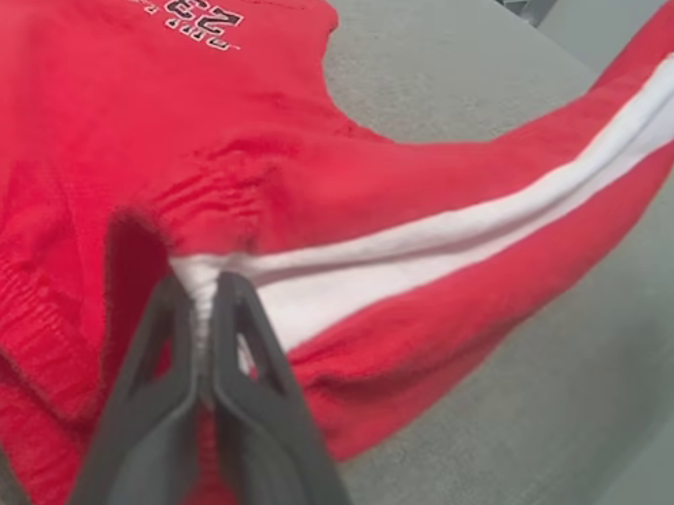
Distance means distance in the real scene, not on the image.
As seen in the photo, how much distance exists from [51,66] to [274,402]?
0.712 ft

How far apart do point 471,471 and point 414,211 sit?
13.2 cm

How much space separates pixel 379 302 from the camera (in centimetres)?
14.1

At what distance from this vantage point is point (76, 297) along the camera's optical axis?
0.177 meters

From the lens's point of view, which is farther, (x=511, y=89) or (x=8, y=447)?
(x=511, y=89)

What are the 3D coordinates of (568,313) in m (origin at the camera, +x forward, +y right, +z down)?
(0.328, 0.104, 0.028)

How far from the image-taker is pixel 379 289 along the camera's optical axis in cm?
14.3

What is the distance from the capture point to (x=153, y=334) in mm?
89

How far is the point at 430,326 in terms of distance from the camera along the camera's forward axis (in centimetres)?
15.1

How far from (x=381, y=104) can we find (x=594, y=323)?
148 mm

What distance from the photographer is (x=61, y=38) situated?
0.262m

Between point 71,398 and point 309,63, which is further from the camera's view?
point 309,63

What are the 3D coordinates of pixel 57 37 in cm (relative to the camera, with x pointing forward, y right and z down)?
(26.0, -11.4, -8.9)

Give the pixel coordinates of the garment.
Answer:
[53,135]

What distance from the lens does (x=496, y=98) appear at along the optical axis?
430mm

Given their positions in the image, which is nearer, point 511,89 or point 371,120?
point 371,120

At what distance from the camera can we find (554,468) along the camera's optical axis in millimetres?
274

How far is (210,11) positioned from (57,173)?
0.163 meters
